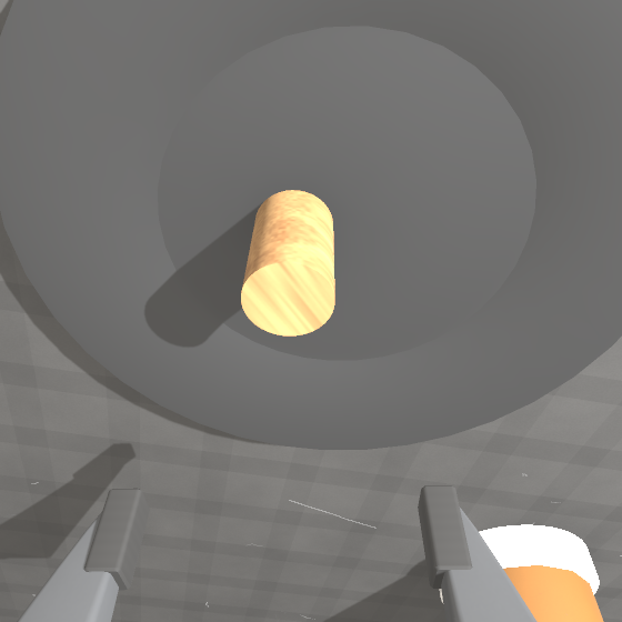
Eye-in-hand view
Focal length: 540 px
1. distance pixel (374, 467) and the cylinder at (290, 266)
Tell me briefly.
Measured point to point, pixel (374, 467) and the cylinder at (290, 266) are 6.4 inches apart.
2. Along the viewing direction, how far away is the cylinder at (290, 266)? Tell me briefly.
From the viewpoint of this photo, the cylinder at (290, 266) is 5.6 inches away.
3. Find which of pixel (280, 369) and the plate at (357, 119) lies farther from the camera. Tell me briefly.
Ranking pixel (280, 369) and the plate at (357, 119) by depth, the farther comes out as pixel (280, 369).
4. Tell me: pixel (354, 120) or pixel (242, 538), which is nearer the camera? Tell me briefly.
Between pixel (354, 120) and pixel (242, 538), the one closer to the camera is pixel (354, 120).
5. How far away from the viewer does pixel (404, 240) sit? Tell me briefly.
Pixel (404, 240) has a depth from the camera of 7.2 inches.
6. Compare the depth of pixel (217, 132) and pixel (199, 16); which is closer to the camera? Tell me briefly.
Comparing how far pixel (217, 132) and pixel (199, 16) are from the camera, the nearer is pixel (199, 16).
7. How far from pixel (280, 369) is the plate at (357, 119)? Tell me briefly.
A string stretched from the plate at (357, 119) to pixel (280, 369) would measure 4.1 inches.
